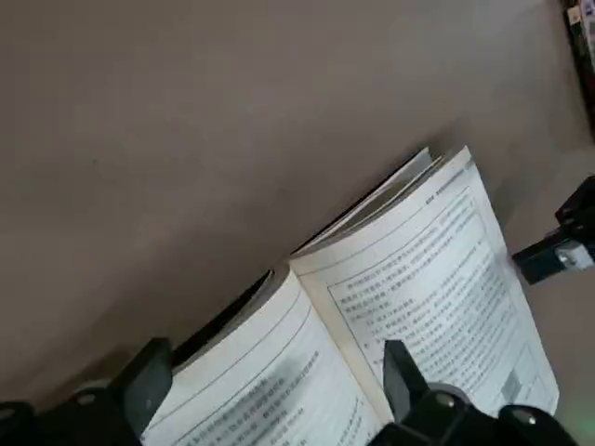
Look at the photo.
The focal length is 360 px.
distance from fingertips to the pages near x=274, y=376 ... 2 cm
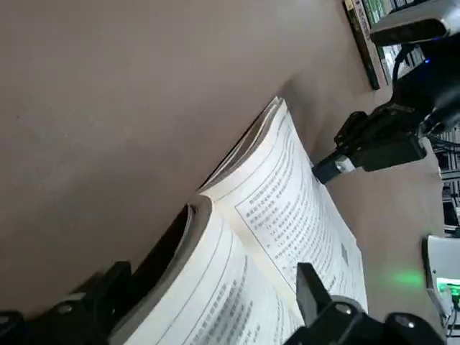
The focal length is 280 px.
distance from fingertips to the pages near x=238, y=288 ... 2 cm
